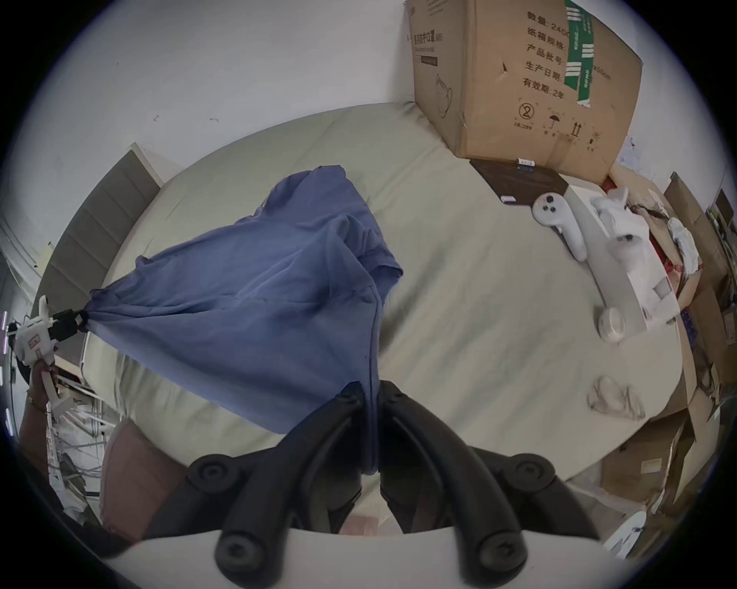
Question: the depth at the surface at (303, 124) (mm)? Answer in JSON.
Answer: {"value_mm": 650}

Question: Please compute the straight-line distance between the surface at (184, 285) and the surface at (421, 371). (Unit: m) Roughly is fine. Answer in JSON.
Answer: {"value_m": 0.40}

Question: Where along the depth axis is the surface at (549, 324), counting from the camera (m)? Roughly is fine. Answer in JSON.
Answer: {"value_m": 0.21}

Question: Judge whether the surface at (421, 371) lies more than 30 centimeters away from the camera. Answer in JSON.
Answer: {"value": false}

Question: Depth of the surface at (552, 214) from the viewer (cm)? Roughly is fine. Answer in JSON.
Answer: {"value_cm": 26}

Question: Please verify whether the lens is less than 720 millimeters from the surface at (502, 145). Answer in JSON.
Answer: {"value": true}

